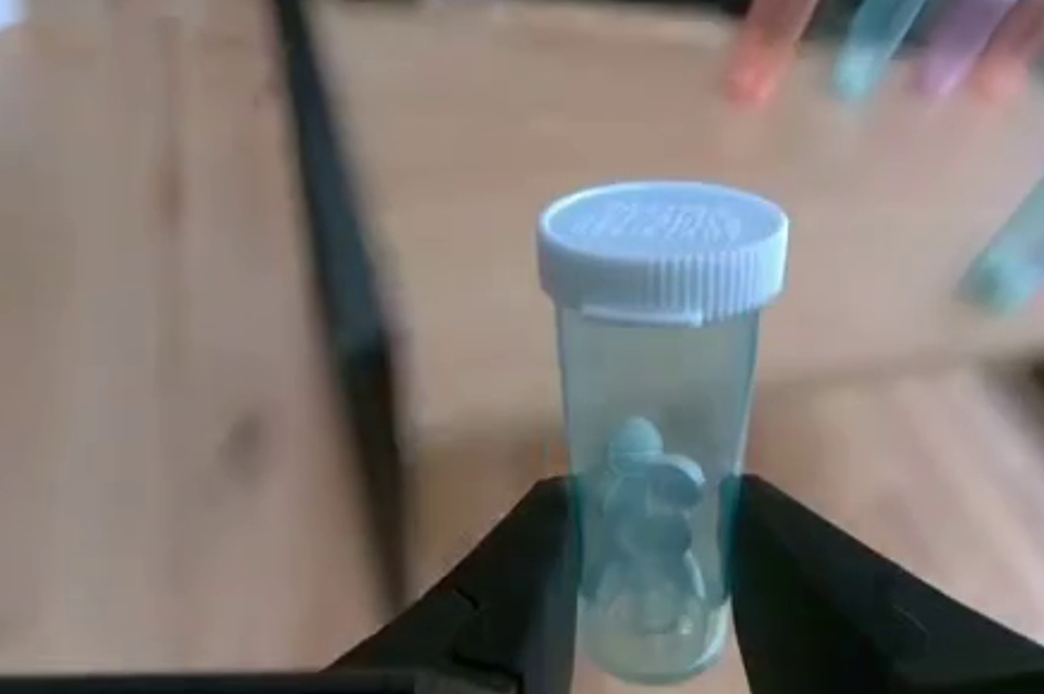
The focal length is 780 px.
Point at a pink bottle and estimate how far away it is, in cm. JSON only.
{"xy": [777, 37], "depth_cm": 31.7}
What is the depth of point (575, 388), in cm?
8.9
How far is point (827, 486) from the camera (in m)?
0.399
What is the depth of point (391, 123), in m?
0.262
